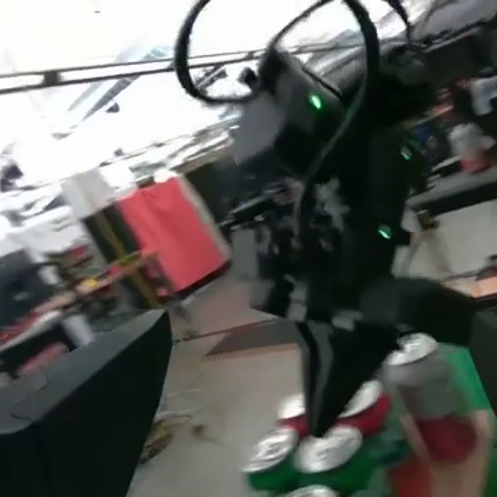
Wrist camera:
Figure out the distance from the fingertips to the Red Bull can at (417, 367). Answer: about 14.1 in
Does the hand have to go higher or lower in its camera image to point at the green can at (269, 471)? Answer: down
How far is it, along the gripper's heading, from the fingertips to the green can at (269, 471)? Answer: about 8.0 in
